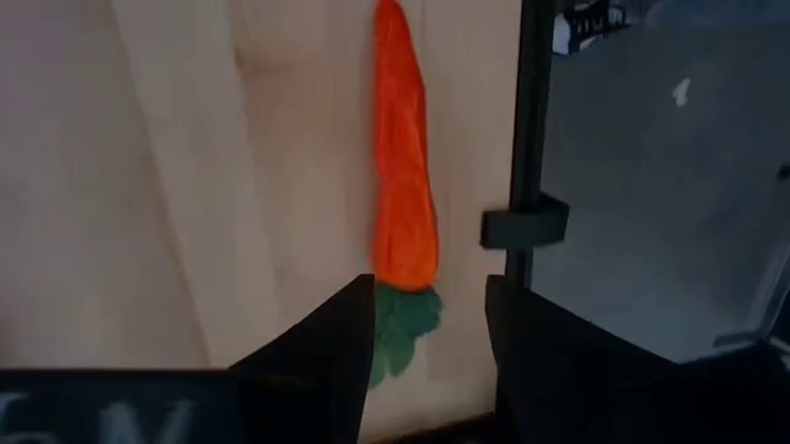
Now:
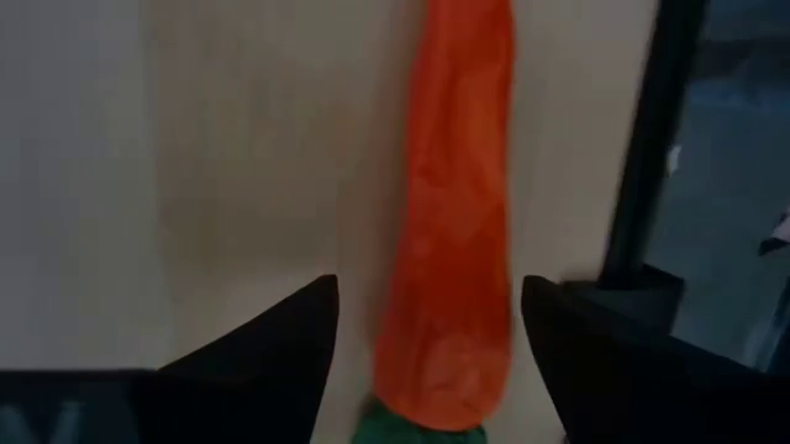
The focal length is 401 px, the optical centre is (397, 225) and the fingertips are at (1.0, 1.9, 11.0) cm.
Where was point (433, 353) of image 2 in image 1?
[395, 248]
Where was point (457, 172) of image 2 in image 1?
[399, 156]
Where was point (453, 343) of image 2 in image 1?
[404, 241]
